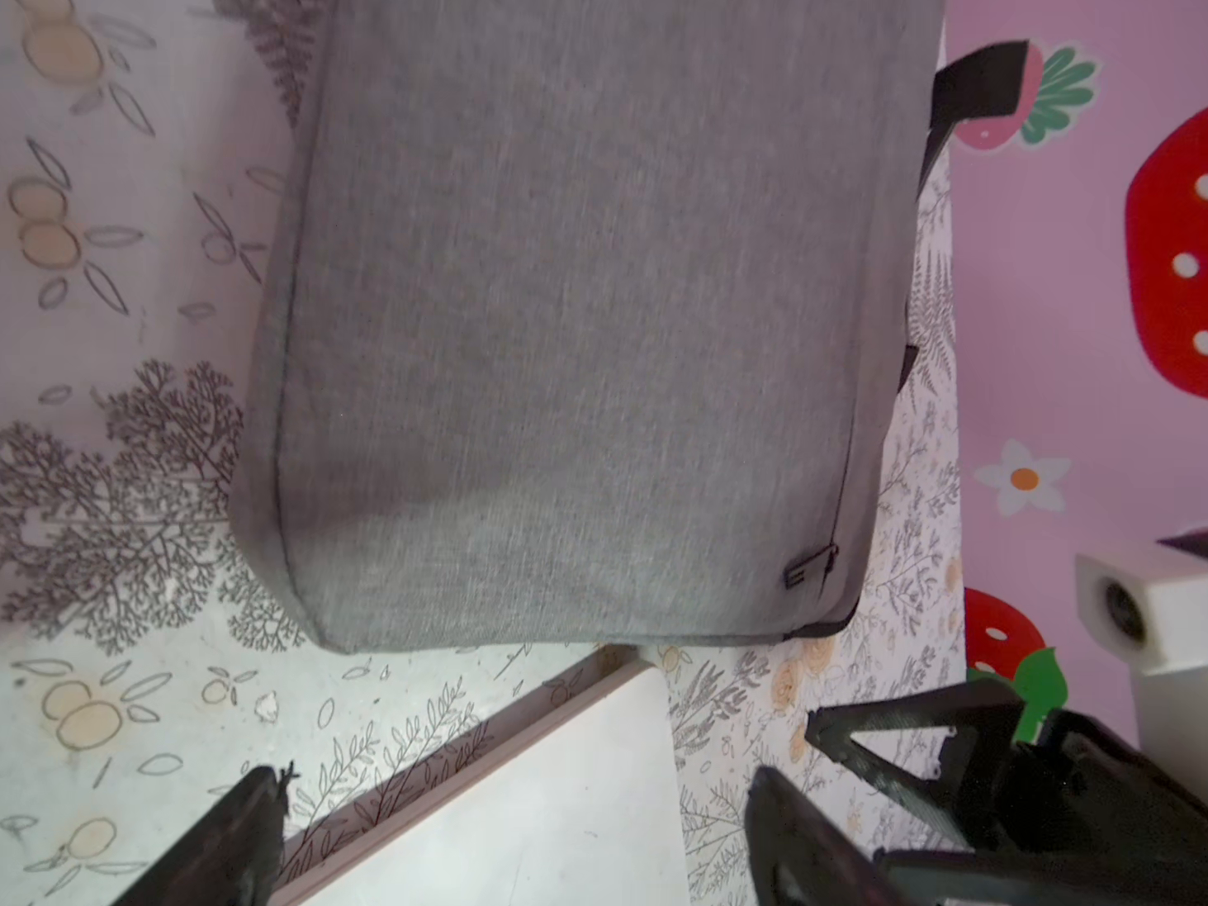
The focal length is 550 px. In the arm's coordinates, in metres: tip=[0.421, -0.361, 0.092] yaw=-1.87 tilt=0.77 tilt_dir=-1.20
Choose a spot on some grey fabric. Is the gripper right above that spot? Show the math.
Grey fabric: at (580, 348)
Spot straight below the gripper: (366, 652)
Error right in the image ≈ 0.043 m
Error up in the image ≈ 0.077 m
Image right, in the arm's axes = (cos(yaw), sin(yaw)) = (cos(-1.87), sin(-1.87)) = (-0.295, -0.956)
Image up, in the arm's axes = (-sin(yaw), cos(yaw)) = (0.956, -0.295)
Move = error right * image right + error up * image up = 0.043 * (-0.295, -0.956) + 0.077 * (0.956, -0.295) = (0.061, -0.064) m
New position = tip + move = (0.421, -0.361) + (0.061, -0.064) = (0.482, -0.425) m
Length of the move = sqrt(0.061^2 + (-0.064)^2) = 0.088 m
Lined up (within 0.02 m)? 0.088 >= 0.02, so no
